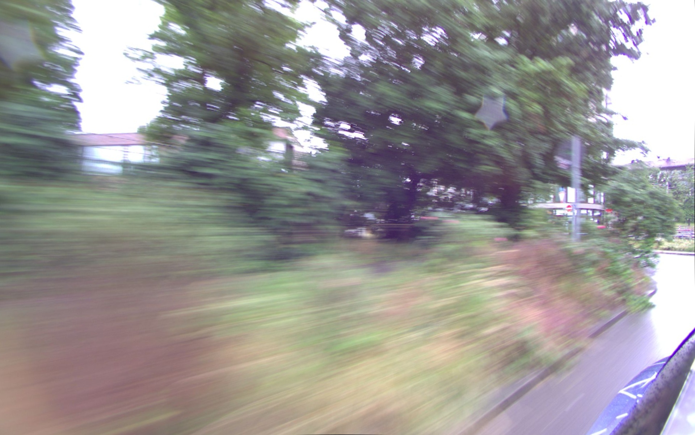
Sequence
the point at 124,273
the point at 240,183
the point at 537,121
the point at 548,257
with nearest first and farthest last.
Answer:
the point at 548,257
the point at 124,273
the point at 240,183
the point at 537,121

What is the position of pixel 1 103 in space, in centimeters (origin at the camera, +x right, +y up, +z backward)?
(-467, 144, -492)

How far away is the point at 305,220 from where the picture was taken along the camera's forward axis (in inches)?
287

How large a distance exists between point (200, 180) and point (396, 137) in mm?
4123

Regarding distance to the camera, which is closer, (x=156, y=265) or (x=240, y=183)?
(x=156, y=265)

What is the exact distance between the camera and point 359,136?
10.1 meters

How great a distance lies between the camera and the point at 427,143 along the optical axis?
8.21m

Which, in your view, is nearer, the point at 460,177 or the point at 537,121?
the point at 537,121

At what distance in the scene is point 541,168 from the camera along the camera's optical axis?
8846mm

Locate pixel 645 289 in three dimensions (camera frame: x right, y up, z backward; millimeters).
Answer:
(5566, -1343, -6611)

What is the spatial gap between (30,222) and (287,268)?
3.81 meters

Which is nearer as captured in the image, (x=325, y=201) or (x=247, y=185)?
(x=247, y=185)

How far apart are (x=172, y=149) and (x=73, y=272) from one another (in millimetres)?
2382

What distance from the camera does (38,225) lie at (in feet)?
16.2

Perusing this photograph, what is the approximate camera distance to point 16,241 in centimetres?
158

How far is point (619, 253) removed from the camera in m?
7.40

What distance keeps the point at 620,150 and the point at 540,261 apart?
763 centimetres

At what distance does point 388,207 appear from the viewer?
44.2 ft

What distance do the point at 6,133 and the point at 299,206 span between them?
416cm

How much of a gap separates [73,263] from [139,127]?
8.95 metres

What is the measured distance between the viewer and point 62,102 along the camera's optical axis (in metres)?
5.48

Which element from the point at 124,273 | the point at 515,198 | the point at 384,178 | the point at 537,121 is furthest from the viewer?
the point at 515,198

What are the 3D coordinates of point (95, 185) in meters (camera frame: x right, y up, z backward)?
(-3.81, 0.41, -5.55)
